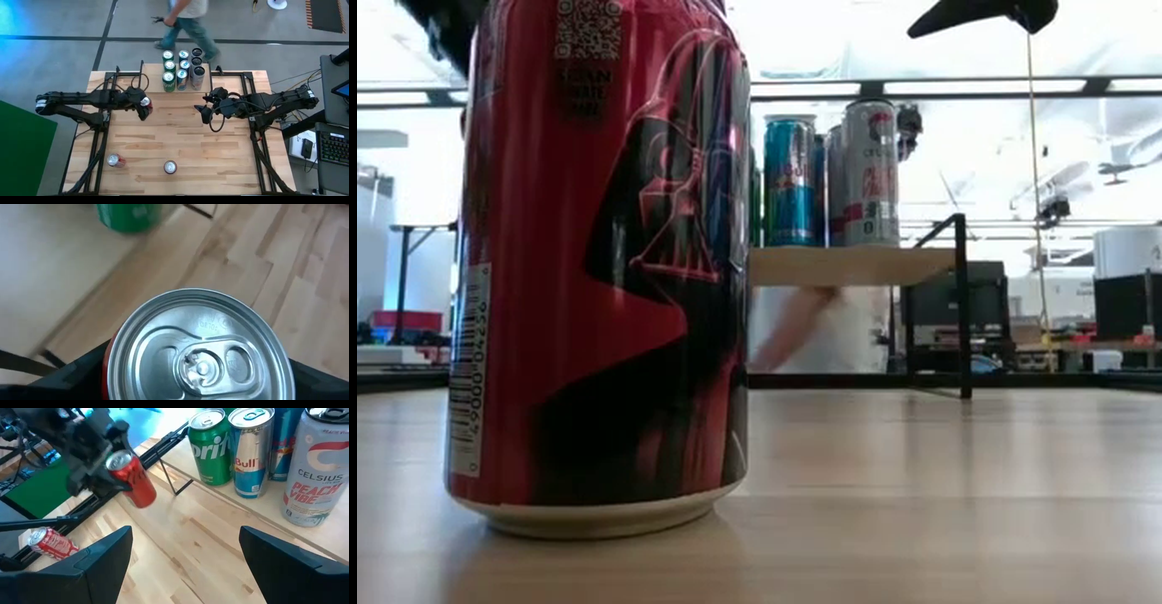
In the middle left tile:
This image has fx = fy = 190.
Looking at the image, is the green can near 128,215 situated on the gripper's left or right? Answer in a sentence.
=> Relative to the end effector, the green can near 128,215 falls on the left.
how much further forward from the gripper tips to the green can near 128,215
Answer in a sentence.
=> In the pointing direction, the distance still to close between the jaws and the green can near 128,215 is 86 millimeters.
